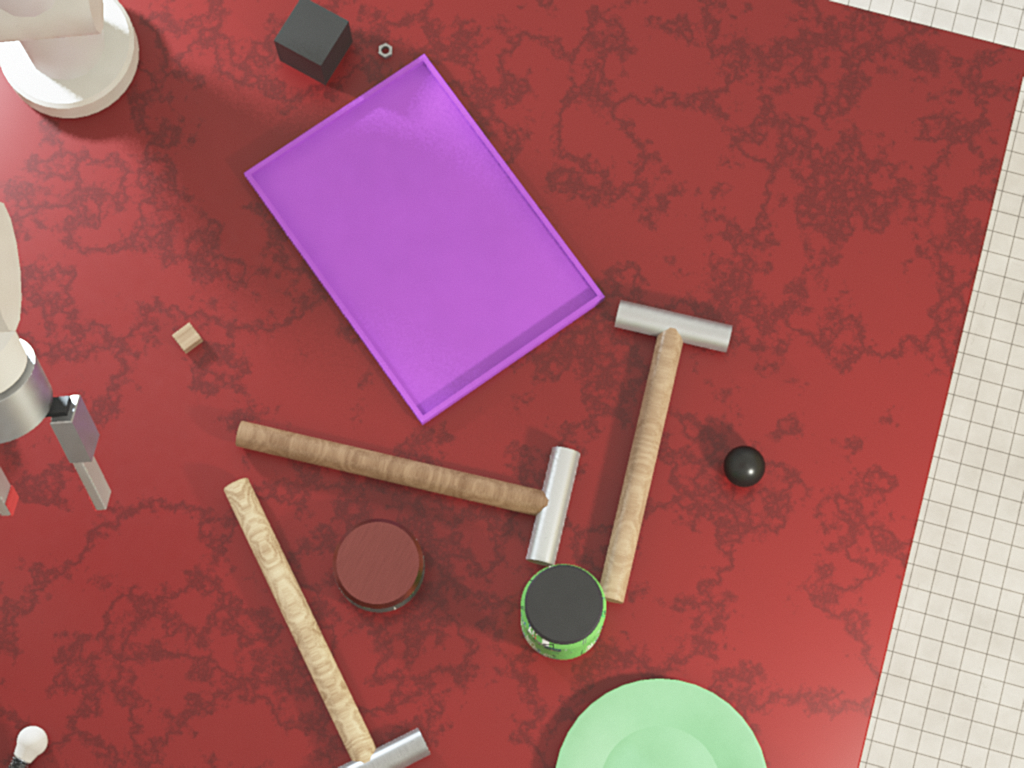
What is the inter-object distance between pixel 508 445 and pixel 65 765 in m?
0.51

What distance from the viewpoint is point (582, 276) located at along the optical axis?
6.891 feet

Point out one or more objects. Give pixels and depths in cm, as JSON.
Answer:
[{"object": "tray", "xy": [424, 238], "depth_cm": 211.4}, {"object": "ball", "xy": [744, 466], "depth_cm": 202.4}]

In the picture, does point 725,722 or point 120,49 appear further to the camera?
point 120,49

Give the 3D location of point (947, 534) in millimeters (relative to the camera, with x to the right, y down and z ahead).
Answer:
(545, 188, 2702)

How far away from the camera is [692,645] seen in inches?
79.76

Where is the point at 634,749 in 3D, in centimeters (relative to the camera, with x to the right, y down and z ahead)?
(11.3, 33.9, 200.0)

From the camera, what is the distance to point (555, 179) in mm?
2130

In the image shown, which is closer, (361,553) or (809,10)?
(361,553)

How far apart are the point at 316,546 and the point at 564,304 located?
33.5 cm

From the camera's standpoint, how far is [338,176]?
2128 mm

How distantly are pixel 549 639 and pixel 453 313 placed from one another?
359 millimetres

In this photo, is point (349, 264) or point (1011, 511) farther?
point (1011, 511)

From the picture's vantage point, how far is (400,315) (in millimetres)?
2096

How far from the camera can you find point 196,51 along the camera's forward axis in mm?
2162

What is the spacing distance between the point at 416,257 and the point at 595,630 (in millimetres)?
423

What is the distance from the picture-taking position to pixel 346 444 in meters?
2.07

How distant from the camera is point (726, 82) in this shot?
7.063ft
